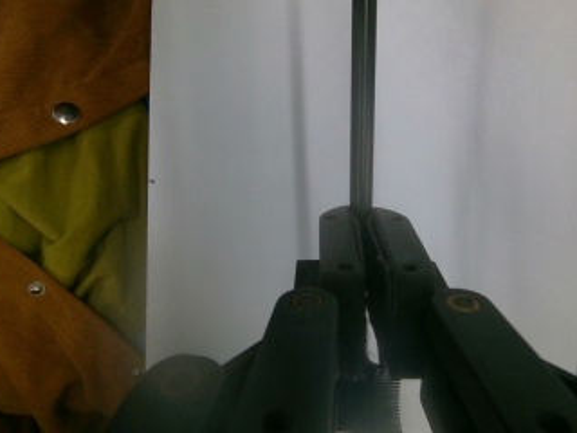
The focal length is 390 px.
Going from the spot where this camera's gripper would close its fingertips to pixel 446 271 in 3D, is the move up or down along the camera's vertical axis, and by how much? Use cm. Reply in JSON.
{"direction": "down", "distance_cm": 2.1}

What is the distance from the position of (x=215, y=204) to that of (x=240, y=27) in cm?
8.9

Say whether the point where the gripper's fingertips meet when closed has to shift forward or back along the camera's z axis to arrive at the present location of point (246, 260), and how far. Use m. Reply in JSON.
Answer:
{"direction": "forward", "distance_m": 0.090}

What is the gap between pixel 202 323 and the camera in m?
0.206

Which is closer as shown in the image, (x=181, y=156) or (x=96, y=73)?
(x=181, y=156)

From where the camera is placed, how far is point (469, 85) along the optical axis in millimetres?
181

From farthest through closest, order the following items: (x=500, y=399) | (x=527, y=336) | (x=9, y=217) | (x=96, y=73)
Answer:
(x=96, y=73) → (x=9, y=217) → (x=527, y=336) → (x=500, y=399)

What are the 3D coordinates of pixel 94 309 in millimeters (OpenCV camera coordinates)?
(-129, 62, 275)

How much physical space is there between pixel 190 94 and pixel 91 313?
16.0 centimetres

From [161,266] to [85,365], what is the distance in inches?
5.01

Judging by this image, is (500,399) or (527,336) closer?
(500,399)

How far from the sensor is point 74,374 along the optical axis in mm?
284

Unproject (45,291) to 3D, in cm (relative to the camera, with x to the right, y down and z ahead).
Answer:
(-14.9, 4.6, 25.7)

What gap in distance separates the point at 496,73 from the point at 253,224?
0.140 metres

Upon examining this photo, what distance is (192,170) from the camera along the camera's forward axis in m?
0.204

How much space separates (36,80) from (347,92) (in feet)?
0.640

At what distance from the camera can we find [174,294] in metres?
0.207

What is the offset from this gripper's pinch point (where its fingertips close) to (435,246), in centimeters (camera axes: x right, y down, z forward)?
(5.3, 0.8, 7.5)

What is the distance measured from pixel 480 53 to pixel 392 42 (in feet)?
0.140

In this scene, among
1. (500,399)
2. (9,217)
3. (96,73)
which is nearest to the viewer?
(500,399)

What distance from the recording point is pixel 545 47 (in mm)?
175

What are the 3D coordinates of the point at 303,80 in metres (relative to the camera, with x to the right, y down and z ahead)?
(0.008, -0.067, 0.193)

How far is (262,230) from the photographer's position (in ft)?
0.653

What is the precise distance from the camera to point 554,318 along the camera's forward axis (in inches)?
7.02

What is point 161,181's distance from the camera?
20.6 centimetres

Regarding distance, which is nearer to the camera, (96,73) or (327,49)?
(327,49)

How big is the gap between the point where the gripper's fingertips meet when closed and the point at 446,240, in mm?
94
